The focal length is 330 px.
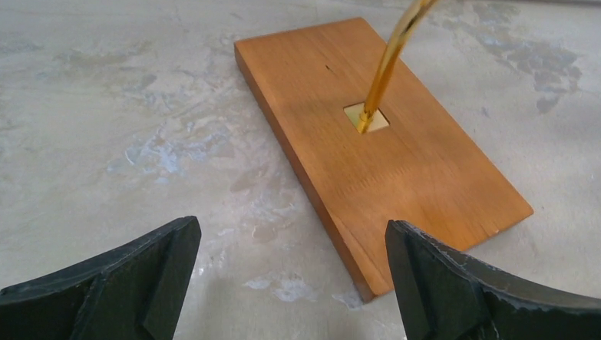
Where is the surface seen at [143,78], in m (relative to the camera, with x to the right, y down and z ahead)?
(-0.121, -0.070, 0.256)

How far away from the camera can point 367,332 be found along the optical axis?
0.558 ft

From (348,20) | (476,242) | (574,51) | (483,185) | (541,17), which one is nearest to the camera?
(476,242)

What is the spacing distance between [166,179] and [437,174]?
0.559 feet

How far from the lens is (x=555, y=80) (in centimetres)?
30.4

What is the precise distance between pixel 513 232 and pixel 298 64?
0.189 metres

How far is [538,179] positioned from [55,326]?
0.929 ft

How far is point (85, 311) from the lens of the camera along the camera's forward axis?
7.6 centimetres

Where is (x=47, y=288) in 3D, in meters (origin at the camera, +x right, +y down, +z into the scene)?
(-0.059, 0.027, 0.077)

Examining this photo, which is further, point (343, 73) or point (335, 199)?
point (343, 73)

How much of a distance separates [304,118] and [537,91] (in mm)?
227

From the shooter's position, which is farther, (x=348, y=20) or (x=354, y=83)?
(x=348, y=20)

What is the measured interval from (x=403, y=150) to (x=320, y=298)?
10.6 cm

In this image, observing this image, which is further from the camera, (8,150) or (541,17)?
(541,17)

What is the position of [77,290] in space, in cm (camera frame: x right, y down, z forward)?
(-5.1, 2.8, 7.6)

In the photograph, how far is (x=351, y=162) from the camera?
205 millimetres

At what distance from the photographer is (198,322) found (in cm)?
16.6

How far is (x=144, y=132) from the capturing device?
0.749 ft

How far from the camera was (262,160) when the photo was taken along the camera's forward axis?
0.736 ft

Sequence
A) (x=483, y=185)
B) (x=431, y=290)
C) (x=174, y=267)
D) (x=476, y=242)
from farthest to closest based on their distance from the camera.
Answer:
(x=483, y=185), (x=476, y=242), (x=174, y=267), (x=431, y=290)

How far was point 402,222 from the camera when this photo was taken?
0.459ft

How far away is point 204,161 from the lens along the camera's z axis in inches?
8.66

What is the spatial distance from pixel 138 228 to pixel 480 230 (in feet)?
0.645
